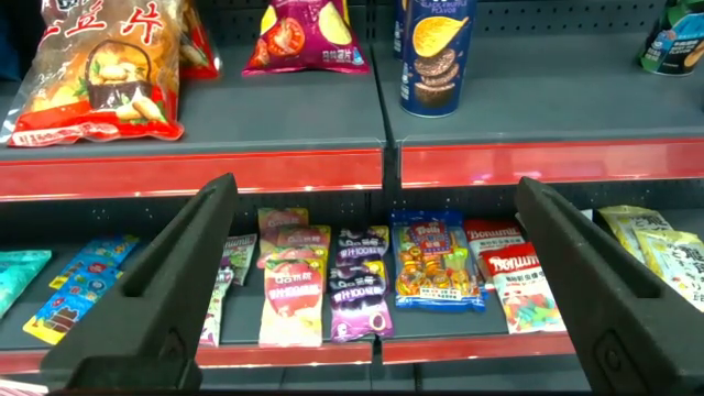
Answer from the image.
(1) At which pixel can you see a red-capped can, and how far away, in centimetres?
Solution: This image doesn't seem to have a red-capped can in it.
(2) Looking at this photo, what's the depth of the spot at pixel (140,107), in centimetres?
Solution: 35.9 cm.
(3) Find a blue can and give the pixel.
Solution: (435,54)
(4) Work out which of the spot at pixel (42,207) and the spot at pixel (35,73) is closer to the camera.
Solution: The spot at pixel (35,73).
